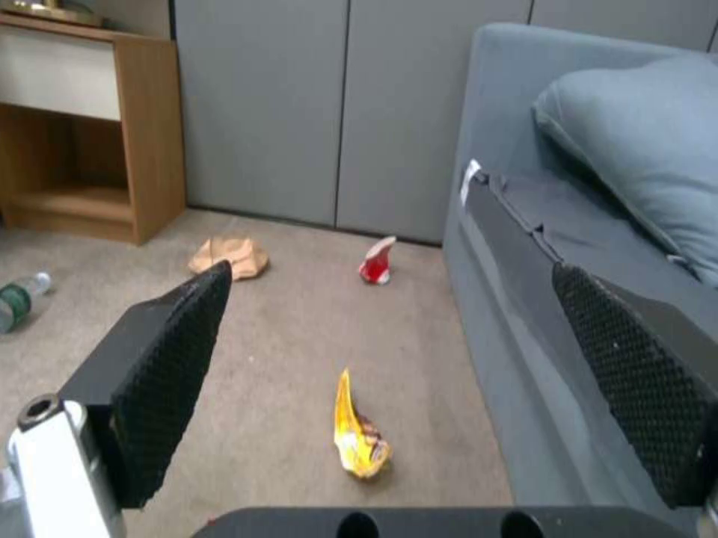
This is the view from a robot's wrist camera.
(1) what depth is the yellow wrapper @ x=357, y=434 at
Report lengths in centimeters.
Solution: 61.0 cm.
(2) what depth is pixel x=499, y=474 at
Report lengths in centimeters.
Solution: 60.6 cm.
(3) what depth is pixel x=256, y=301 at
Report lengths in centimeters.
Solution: 94.4 cm.
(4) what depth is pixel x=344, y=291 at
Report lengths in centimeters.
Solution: 104.6 cm.
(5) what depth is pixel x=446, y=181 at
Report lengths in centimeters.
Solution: 132.7 cm.
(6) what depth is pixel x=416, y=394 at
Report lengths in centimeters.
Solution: 74.2 cm.
